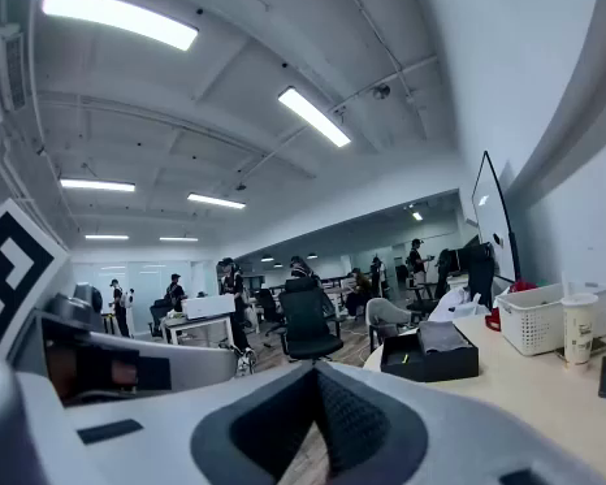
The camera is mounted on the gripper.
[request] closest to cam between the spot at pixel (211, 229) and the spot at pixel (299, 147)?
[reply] the spot at pixel (299, 147)
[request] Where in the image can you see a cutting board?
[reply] not in this picture
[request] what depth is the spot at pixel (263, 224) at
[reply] approx. 18.0 feet
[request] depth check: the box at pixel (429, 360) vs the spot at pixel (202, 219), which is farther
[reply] the spot at pixel (202, 219)
